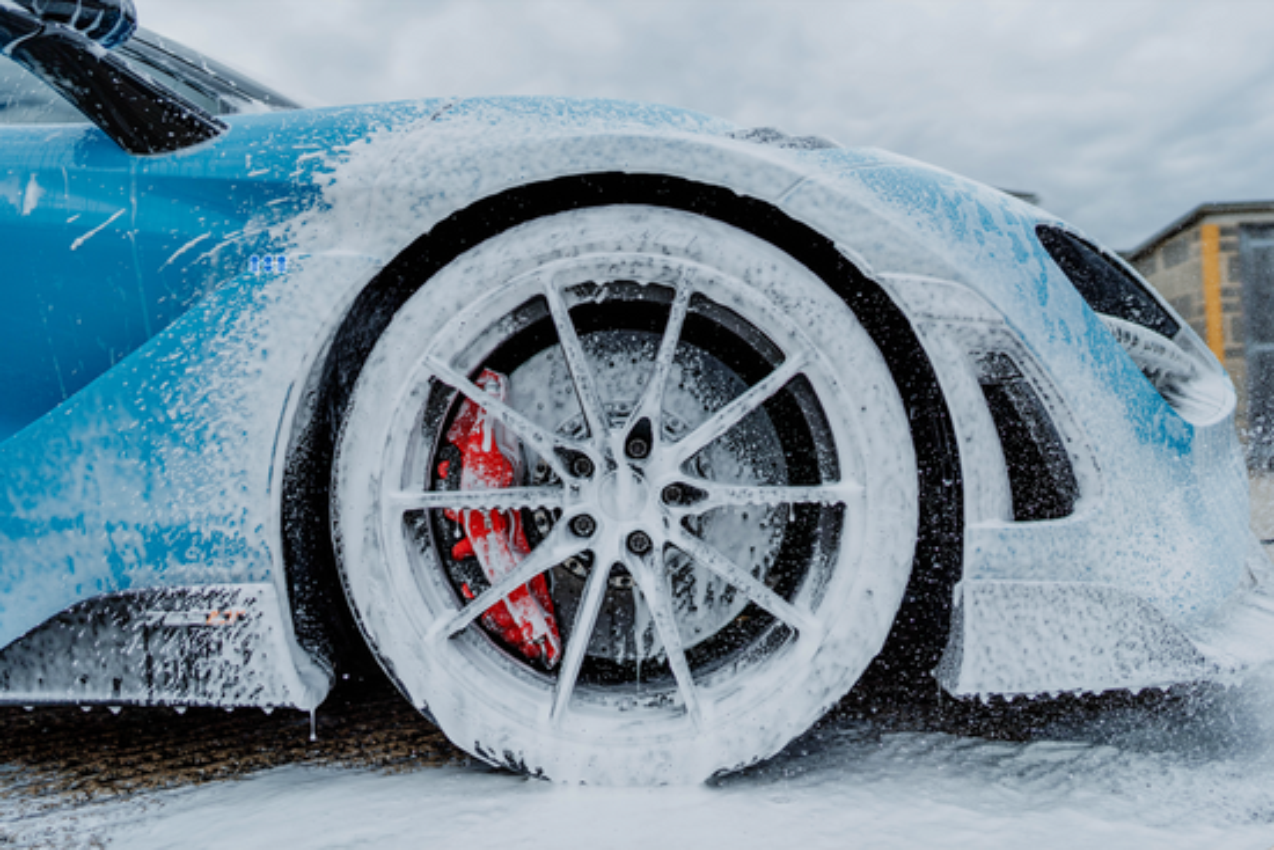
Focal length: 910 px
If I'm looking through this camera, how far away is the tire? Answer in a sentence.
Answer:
The scene depth at the tire is 1006 millimeters.
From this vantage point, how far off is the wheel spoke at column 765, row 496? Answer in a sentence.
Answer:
The z-distance from the camera to the wheel spoke at column 765, row 496 is 1019 millimeters.
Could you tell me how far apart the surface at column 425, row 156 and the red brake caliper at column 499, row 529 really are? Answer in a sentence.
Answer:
In the real scene, the surface at column 425, row 156 and the red brake caliper at column 499, row 529 are separated by 451 millimeters, point to point.
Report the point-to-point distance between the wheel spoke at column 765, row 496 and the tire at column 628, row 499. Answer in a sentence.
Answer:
From the wheel spoke at column 765, row 496 to the tire at column 628, row 499 it is 153 millimeters.
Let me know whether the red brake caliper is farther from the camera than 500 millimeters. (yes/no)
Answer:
Yes
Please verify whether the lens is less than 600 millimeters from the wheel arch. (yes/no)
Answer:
No
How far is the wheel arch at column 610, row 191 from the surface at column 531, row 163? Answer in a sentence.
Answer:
The distance from the wheel arch at column 610, row 191 to the surface at column 531, row 163 is 99 millimeters.
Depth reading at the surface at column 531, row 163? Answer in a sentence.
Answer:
The distance from the camera to the surface at column 531, row 163 comes out to 1036 millimeters.
